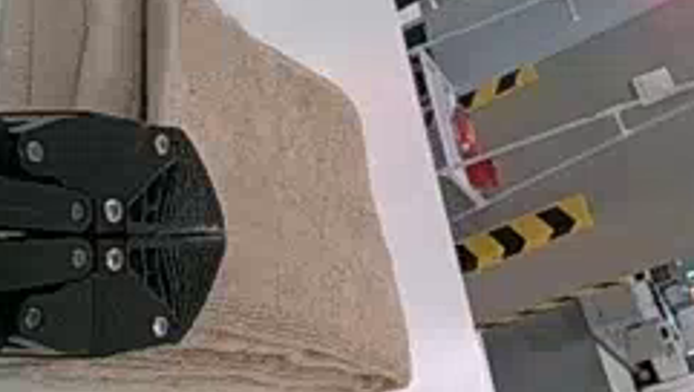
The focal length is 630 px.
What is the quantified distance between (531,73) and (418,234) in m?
2.078

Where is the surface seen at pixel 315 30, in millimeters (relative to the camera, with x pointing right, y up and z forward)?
(-23, 131, 513)

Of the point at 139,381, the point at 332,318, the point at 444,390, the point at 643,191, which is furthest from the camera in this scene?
the point at 643,191

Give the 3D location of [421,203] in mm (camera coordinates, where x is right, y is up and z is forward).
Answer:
(68, -7, 558)

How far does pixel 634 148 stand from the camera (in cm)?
204.3

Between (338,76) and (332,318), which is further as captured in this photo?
(338,76)

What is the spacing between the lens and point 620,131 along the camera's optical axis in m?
2.103

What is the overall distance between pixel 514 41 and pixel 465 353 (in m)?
2.263

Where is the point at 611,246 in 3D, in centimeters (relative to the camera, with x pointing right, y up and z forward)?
(103.7, -19.6, 232.9)

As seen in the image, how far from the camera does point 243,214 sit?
274 mm

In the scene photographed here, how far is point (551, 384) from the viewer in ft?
13.298

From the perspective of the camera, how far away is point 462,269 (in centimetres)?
230.7

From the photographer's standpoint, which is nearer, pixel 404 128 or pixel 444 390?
pixel 444 390

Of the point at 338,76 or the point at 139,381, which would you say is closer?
the point at 139,381

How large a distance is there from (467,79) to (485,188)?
2.084ft

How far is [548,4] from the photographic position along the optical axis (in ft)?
8.219

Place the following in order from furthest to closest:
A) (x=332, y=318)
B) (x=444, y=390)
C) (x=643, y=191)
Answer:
1. (x=643, y=191)
2. (x=444, y=390)
3. (x=332, y=318)

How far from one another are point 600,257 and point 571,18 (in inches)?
37.74

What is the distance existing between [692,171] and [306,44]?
6.083 ft

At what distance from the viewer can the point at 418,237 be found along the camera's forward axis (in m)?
0.514

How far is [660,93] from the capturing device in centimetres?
204.6

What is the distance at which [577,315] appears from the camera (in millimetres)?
5995

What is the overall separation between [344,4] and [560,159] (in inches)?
69.25
